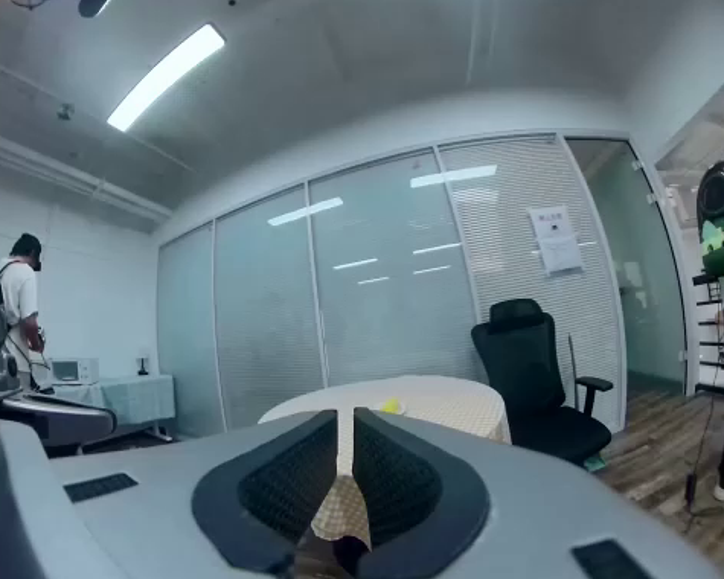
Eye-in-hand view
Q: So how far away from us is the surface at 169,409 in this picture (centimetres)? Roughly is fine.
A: 185 centimetres
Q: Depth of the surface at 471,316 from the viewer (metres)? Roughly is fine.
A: 1.42 metres
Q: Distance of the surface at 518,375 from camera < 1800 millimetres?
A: yes
